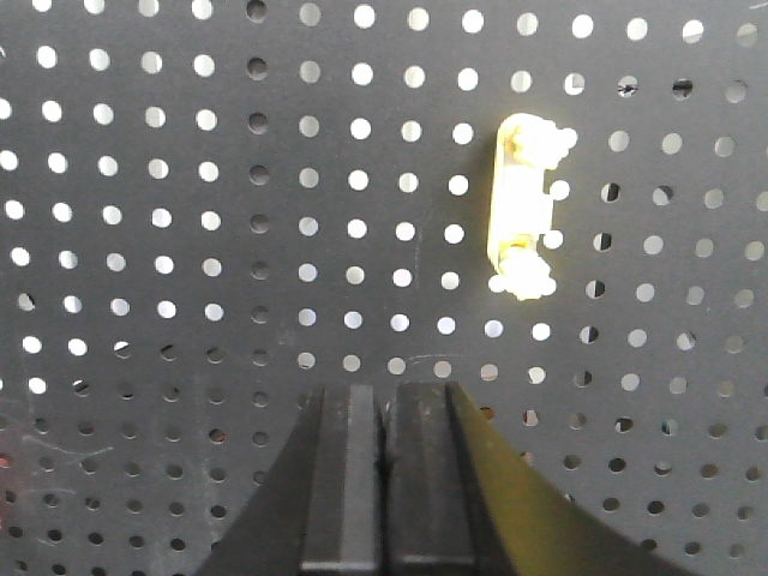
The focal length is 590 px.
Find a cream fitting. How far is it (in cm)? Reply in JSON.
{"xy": [525, 208], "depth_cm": 17.9}
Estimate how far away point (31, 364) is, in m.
0.204
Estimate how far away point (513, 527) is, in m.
0.070
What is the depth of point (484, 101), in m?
0.181
